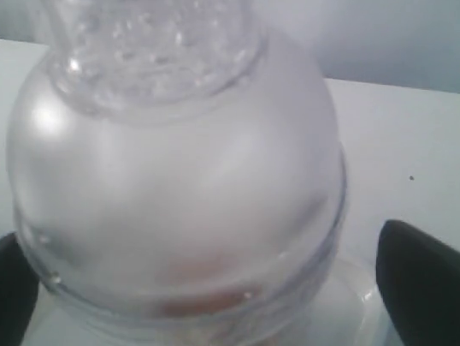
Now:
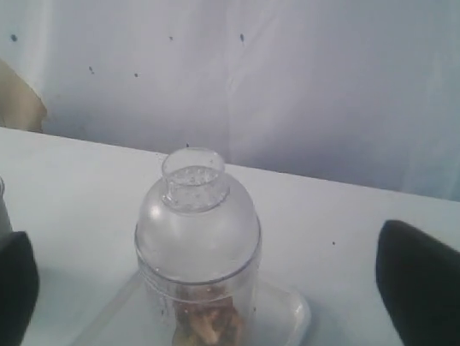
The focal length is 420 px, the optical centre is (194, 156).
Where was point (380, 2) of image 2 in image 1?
out of view
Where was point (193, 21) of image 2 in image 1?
out of view
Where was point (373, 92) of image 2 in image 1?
out of view
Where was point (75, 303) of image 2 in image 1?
hidden
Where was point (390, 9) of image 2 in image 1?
out of view
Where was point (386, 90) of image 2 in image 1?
out of view
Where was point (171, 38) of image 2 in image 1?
out of view
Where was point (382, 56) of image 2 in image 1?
out of view
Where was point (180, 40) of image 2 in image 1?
out of view
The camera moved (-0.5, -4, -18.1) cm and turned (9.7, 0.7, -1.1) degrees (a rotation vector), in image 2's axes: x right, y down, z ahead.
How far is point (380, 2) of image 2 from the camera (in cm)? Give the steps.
Match in image 1: out of view, so can't triangulate
Depth by eye ~ 45.2 cm
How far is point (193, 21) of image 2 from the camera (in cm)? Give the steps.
Match in image 1: out of view, so can't triangulate
Depth by eye ~ 52.2 cm
